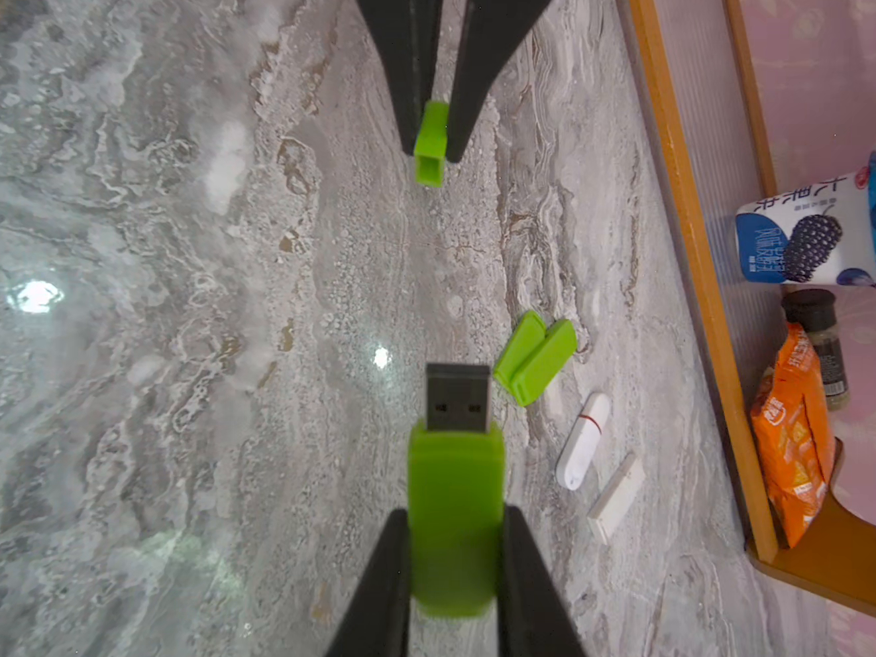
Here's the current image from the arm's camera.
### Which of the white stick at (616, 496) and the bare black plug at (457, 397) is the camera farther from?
The white stick.

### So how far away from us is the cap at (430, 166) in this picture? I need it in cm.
12.8cm.

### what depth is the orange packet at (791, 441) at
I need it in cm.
36.1cm.

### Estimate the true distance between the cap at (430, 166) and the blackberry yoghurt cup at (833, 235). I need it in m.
0.345m.

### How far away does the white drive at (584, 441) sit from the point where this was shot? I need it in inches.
10.3in.

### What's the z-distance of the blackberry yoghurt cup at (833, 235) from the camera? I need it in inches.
12.7in.

